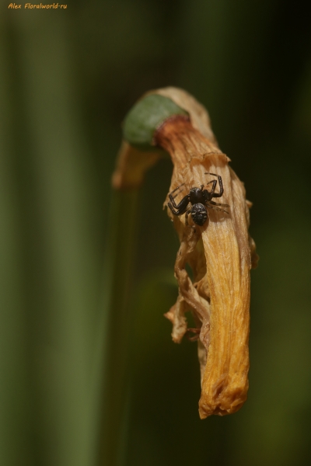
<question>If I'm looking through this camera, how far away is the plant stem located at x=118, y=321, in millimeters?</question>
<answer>around 149 mm</answer>
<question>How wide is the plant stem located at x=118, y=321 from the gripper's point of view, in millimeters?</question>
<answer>around 4 mm</answer>
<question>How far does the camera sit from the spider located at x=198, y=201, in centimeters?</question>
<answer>around 10.7 cm</answer>
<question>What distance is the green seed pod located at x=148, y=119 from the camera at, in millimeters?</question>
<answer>around 129 mm</answer>
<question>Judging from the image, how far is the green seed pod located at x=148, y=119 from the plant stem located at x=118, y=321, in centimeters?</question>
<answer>around 4.1 cm</answer>
